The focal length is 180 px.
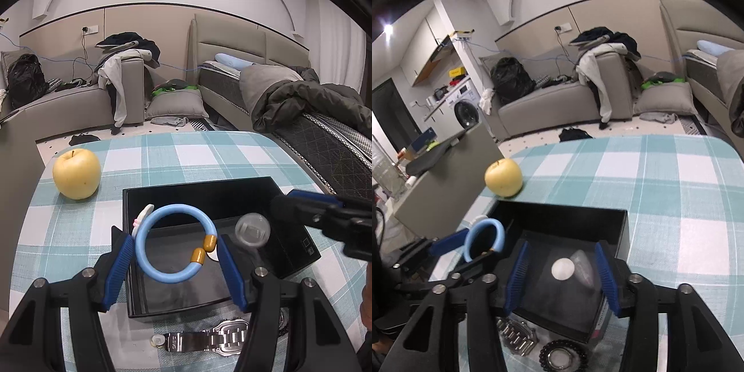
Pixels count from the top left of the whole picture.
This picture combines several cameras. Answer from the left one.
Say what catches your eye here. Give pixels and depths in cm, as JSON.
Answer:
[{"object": "open black rectangular box", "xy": [202, 197], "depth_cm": 19.3}, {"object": "silver metal watch", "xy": [211, 337], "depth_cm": 11.2}, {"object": "round badge", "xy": [252, 230], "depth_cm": 19.0}]

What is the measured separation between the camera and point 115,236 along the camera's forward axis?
13.2cm

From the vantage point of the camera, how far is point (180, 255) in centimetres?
18.9

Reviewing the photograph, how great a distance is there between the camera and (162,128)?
120.6cm

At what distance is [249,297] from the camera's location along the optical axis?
62mm

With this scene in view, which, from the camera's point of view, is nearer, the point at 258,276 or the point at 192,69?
the point at 258,276

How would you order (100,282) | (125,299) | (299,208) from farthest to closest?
(125,299), (299,208), (100,282)

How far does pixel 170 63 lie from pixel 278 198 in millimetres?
1861

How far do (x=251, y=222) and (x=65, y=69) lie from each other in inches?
70.68

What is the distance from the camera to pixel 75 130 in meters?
1.090

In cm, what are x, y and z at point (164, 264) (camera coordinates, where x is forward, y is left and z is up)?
(17.9, 2.3, -8.6)

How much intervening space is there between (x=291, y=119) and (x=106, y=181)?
0.709 m

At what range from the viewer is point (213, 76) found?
121.2cm

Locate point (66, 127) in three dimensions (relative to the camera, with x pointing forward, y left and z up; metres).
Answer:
(1.016, 0.858, 0.445)

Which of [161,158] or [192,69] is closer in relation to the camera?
[161,158]

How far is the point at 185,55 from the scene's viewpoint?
4.717ft

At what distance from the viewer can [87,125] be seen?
3.501 feet

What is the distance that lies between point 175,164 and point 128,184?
0.096 metres
